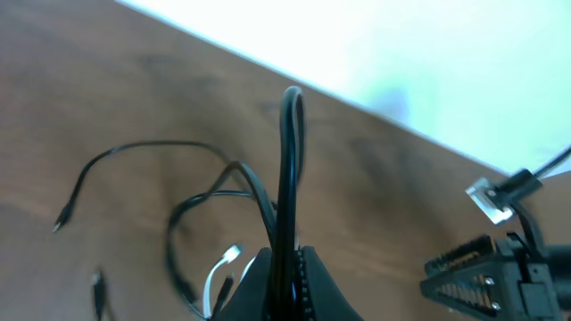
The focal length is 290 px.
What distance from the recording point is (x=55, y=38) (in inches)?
15.51

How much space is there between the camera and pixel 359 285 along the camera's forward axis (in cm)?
46.6

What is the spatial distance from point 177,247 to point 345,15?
425mm

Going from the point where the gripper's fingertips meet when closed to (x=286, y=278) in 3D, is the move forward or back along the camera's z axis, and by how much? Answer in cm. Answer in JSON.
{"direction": "back", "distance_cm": 2.2}

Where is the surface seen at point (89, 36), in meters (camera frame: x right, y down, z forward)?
(-0.289, -0.182, 0.418)

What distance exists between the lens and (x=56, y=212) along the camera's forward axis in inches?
12.56

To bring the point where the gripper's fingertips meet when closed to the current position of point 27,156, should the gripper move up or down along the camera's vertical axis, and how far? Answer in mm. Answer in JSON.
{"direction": "up", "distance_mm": 39}

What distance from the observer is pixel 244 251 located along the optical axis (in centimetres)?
40.1

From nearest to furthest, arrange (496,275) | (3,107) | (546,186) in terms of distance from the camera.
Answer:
(496,275), (3,107), (546,186)

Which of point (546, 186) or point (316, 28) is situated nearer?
point (316, 28)

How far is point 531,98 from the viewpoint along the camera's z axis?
588mm

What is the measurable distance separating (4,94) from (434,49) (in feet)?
2.051

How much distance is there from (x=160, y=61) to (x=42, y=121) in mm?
181

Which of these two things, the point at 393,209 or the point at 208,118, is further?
the point at 393,209

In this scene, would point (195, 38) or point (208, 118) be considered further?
point (195, 38)

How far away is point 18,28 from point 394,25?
1.767 feet

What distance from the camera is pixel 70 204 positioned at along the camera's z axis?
328 millimetres

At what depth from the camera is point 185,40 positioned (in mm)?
495

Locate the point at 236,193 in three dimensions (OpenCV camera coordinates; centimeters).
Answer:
(-7.5, 4.8, 43.0)

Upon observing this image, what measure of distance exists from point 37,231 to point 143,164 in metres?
0.129

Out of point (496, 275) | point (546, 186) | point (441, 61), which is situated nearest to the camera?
point (496, 275)

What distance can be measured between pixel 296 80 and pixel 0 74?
0.440 meters

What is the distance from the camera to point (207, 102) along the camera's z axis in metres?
0.467

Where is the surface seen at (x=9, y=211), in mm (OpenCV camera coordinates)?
(-292, 54, 301)

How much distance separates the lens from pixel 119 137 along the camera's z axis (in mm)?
382

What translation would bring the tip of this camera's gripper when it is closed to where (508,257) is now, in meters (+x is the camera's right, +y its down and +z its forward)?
(0.191, 0.050, 0.153)

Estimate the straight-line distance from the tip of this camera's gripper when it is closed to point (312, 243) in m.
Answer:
0.376
